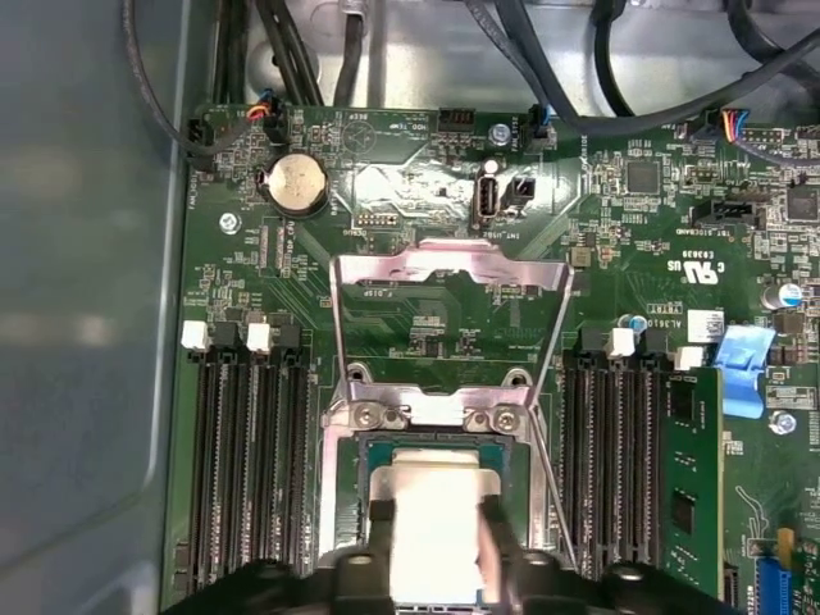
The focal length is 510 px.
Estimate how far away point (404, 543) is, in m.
0.15
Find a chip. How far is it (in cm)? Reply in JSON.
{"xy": [642, 173], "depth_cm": 18.1}
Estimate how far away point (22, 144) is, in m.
0.11
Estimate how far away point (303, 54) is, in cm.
19.4
